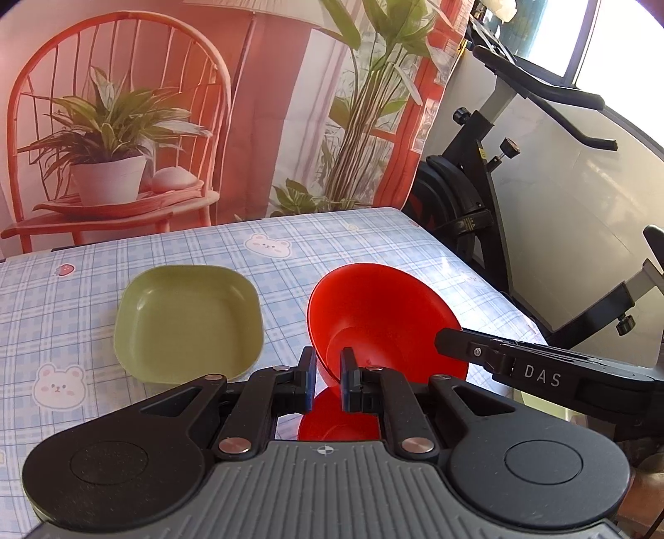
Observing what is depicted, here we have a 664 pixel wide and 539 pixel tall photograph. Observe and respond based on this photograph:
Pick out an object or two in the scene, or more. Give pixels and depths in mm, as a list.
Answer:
- printed backdrop (166, 103): 377 mm
- exercise bike (472, 151): 702 mm
- square green plate (187, 319): 288 mm
- red bowl (386, 315): 215 mm
- checked tablecloth (291, 240): 441 mm

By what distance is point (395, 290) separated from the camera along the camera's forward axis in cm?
21.4

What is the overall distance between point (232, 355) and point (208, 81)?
0.403 m

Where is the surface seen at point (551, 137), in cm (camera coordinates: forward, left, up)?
(70.3, -70.0, 43.9)

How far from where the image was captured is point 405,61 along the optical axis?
51.3 centimetres

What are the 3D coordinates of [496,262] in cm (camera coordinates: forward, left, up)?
(71.8, -43.9, 4.2)

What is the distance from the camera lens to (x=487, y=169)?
0.689m

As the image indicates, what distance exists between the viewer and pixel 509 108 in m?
0.790

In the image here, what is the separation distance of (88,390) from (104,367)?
0.030 meters

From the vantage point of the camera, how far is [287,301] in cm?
35.2

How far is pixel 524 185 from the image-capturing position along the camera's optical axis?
834 millimetres

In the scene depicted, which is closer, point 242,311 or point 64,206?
point 242,311

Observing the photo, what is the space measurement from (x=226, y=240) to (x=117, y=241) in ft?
0.519

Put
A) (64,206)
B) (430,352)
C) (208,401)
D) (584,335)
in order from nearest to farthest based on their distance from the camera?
1. (208,401)
2. (430,352)
3. (64,206)
4. (584,335)

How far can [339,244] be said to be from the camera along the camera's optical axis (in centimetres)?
46.1

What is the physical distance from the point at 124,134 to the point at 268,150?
0.879ft

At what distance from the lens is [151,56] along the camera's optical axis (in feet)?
1.008

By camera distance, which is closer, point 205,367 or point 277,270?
point 205,367
